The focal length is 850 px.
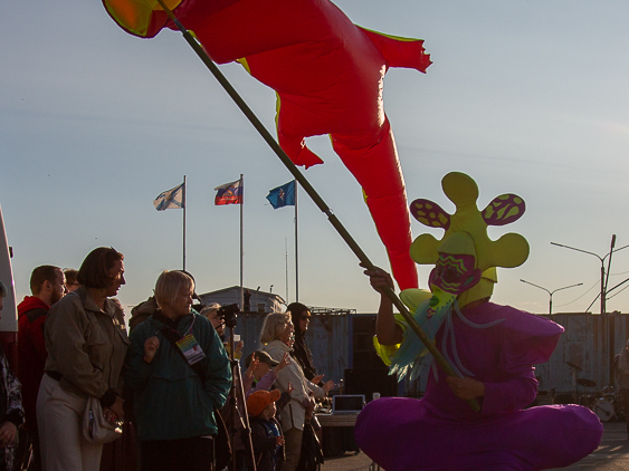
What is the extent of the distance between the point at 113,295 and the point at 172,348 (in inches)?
19.4

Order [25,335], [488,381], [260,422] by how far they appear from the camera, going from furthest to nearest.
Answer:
[260,422] → [25,335] → [488,381]

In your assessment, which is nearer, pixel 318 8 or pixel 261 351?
pixel 318 8

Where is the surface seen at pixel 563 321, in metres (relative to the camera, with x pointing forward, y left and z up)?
(25.18, -7.48, -2.60)

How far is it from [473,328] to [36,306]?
3.10 meters

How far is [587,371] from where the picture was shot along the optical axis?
2483 cm

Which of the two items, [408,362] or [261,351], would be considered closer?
[408,362]

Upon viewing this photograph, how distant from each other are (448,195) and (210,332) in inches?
68.0

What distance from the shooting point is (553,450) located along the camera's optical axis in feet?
14.0

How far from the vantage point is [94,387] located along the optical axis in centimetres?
501

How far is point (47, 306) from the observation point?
6.02 meters

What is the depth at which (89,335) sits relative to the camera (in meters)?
5.07

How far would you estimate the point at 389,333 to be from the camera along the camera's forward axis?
5.07 metres

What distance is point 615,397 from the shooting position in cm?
2054

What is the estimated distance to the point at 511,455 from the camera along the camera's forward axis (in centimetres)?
424

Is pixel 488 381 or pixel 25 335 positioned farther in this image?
pixel 25 335

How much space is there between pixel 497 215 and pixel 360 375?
1667 centimetres

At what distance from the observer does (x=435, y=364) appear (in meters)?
4.60

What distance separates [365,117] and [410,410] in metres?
1.70

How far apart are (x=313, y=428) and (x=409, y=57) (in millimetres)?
3724

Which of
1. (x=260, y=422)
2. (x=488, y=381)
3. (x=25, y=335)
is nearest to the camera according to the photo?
(x=488, y=381)

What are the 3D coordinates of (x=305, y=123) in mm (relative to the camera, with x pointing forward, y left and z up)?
(5128, 50, 660)

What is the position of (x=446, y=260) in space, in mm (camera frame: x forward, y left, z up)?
(4754, -740, -143)
